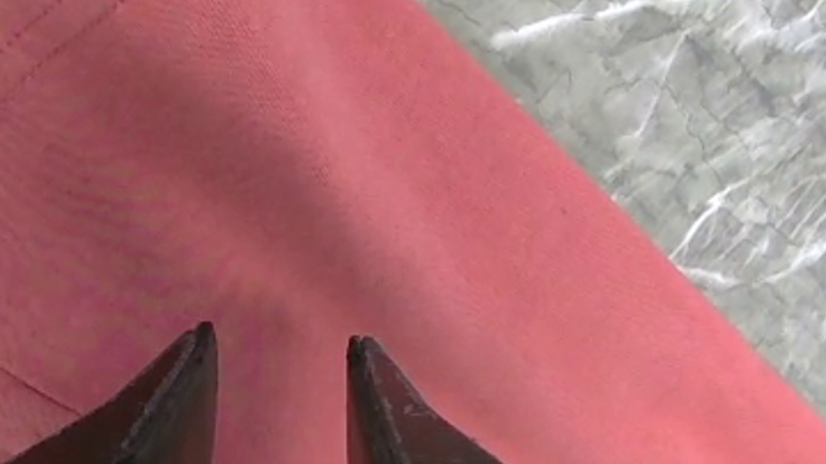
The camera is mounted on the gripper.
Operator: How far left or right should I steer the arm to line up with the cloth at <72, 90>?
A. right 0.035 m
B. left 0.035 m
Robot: B
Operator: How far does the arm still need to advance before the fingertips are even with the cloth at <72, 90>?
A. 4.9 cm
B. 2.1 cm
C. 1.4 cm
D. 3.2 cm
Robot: D
